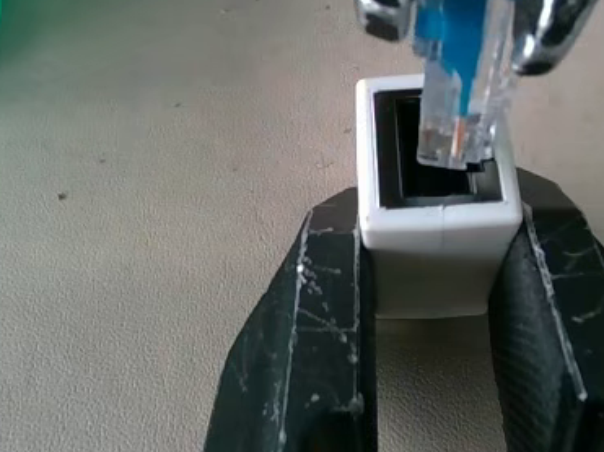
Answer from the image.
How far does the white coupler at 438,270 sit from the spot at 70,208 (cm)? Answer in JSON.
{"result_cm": 6.5}

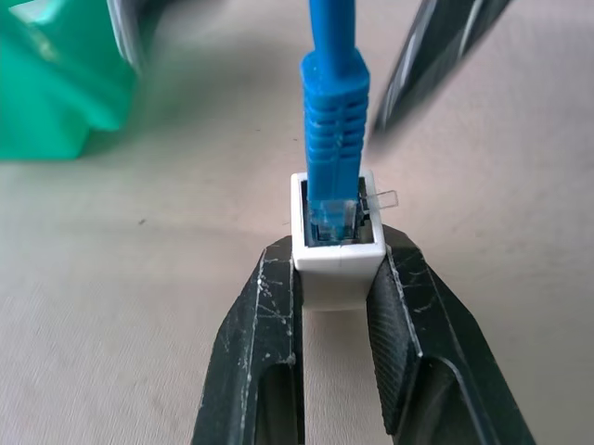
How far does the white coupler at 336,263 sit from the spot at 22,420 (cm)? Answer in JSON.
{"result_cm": 8.3}

